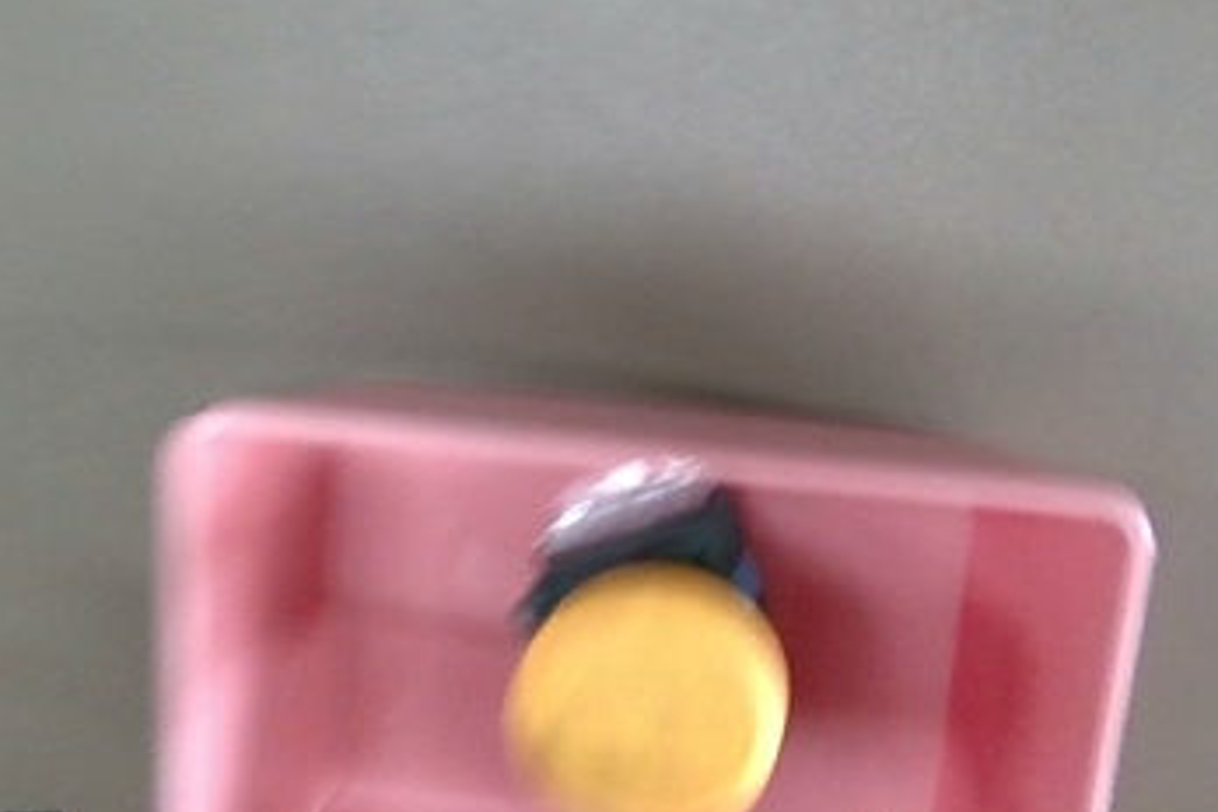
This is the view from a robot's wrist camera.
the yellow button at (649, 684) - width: 0.041 m.
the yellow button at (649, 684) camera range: 0.194 m.
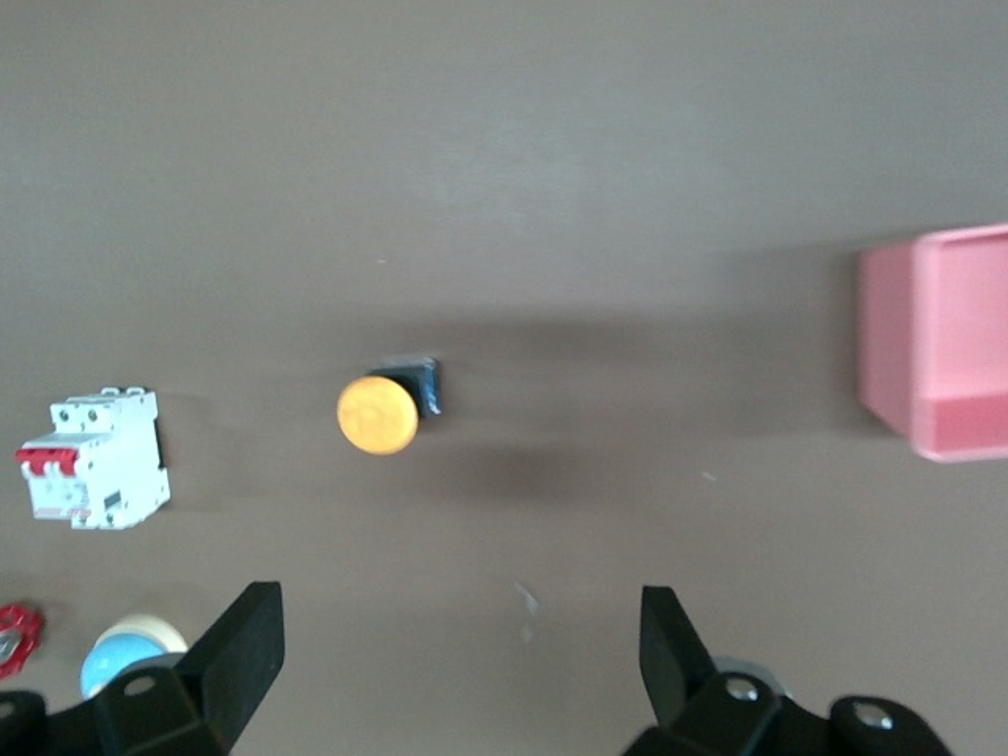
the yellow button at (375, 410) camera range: 0.299 m.
